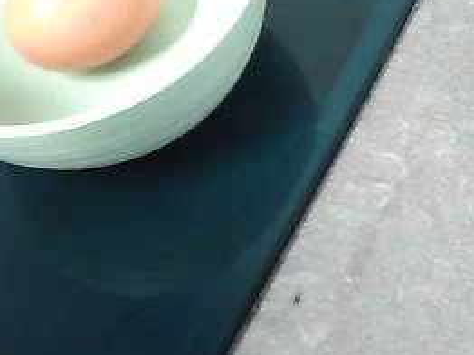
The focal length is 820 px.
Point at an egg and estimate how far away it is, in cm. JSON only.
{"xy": [82, 4], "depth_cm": 27.9}
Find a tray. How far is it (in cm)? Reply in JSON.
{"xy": [76, 301], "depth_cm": 27.0}
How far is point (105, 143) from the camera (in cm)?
24.4
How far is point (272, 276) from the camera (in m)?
0.27
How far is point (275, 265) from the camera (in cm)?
27.0
